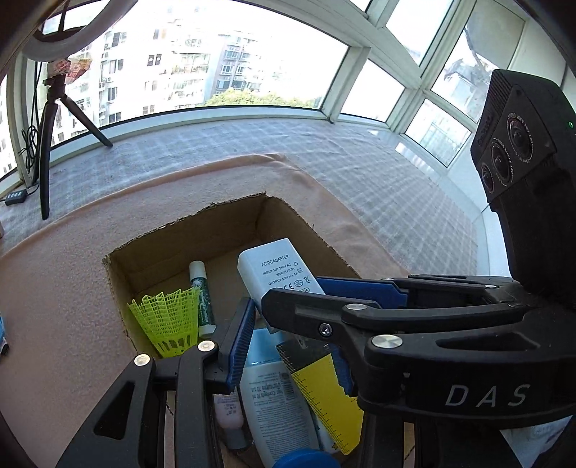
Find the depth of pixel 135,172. 269 mm.
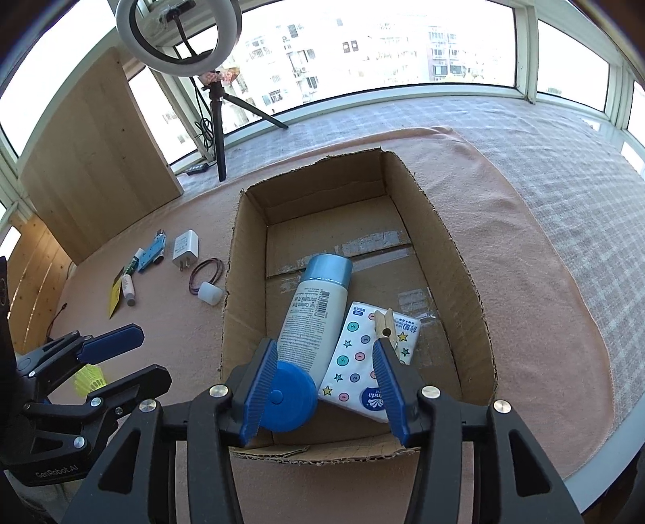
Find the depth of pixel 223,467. 46 mm.
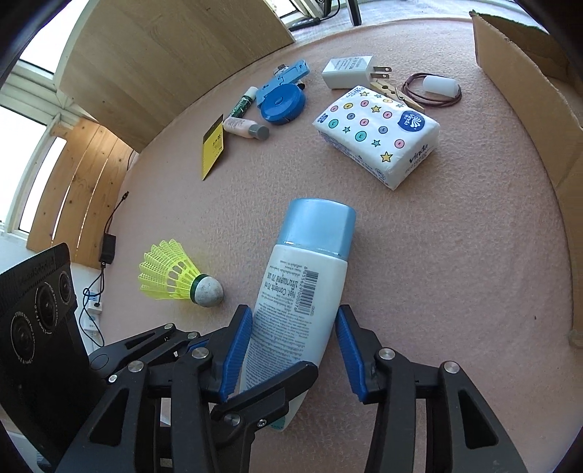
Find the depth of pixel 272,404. 76 mm.
